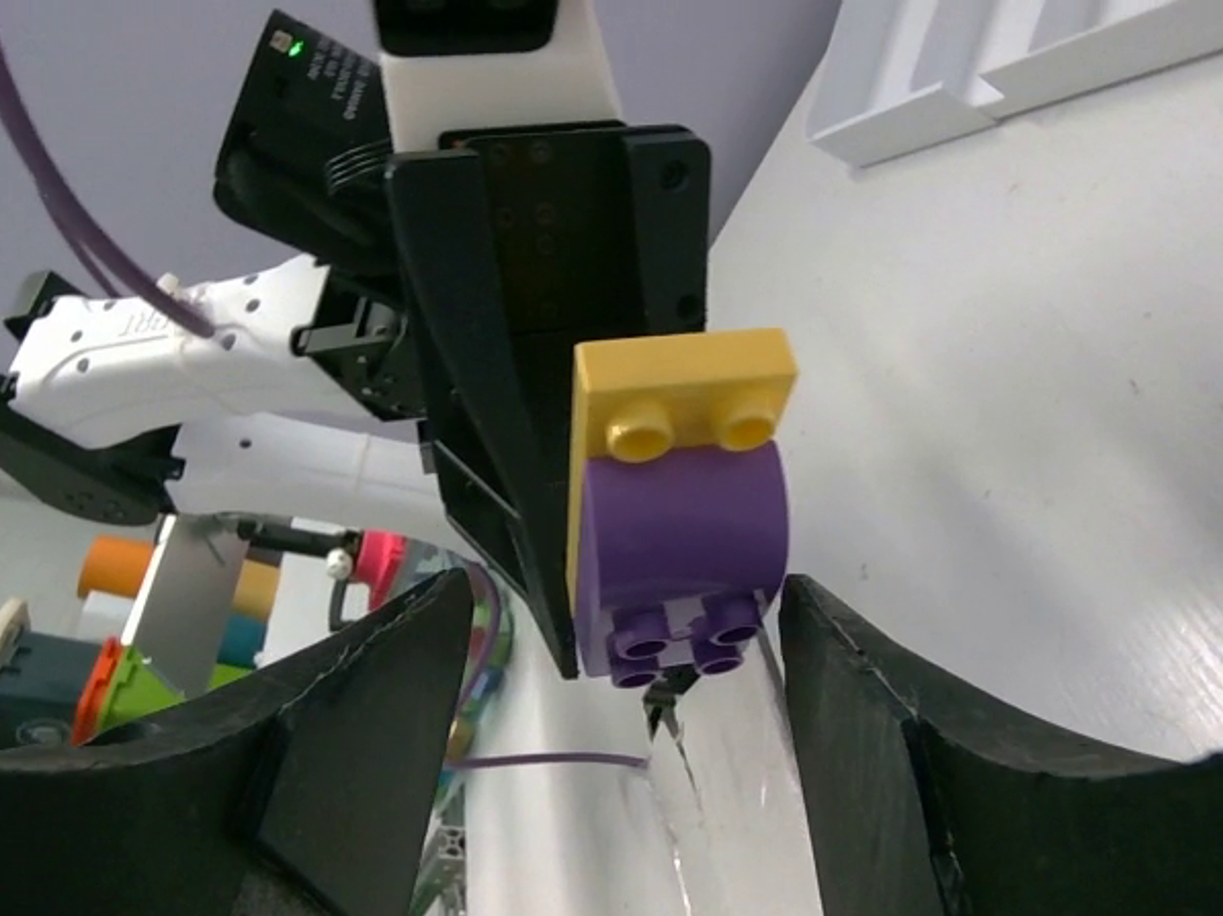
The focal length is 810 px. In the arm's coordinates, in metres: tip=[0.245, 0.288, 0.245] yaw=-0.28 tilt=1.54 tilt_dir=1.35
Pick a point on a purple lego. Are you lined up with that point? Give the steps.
Purple lego: pixel (683, 531)
Spot straight below the gripper: (622, 587)
Gap right in the image: about 0.031 m
Gap up in the image: about -0.007 m, after correcting for the viewing angle (in raw pixels, the point is above the landing spot)
Image right, in the arm's axes = (cos(yaw), sin(yaw)) = (cos(-0.28), sin(-0.28)) = (0.961, -0.276)
Image up, in the arm's axes = (-sin(yaw), cos(yaw)) = (0.276, 0.961)
Move = gap right * image right + gap up * image up = 0.031 * (0.961, -0.276) + (-0.007) * (0.276, 0.961) = (0.028, -0.015) m
New position = tip + move = (0.245, 0.288) + (0.028, -0.015) = (0.273, 0.273) m
Distance to move = sqrt(0.028^2 + (-0.015)^2) = 0.032 m
Lined up (within 0.02 m)? 0.032 >= 0.02, so no
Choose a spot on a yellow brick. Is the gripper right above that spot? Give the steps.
Yellow brick: pixel (656, 394)
Spot straight below the gripper: (622, 587)
Gap right in the image: about 0.045 m
Gap up in the image: about 0.004 m
Image right, in the arm's axes = (cos(yaw), sin(yaw)) = (cos(-0.28), sin(-0.28)) = (0.961, -0.276)
Image up, in the arm's axes = (-sin(yaw), cos(yaw)) = (0.276, 0.961)
Move = gap right * image right + gap up * image up = 0.045 * (0.961, -0.276) + 0.004 * (0.276, 0.961) = (0.044, -0.009) m
New position = tip + move = (0.245, 0.288) + (0.044, -0.009) = (0.289, 0.279) m
Distance to move = sqrt(0.044^2 + (-0.009)^2) = 0.045 m
Lined up (within 0.02 m)? 0.045 >= 0.02, so no
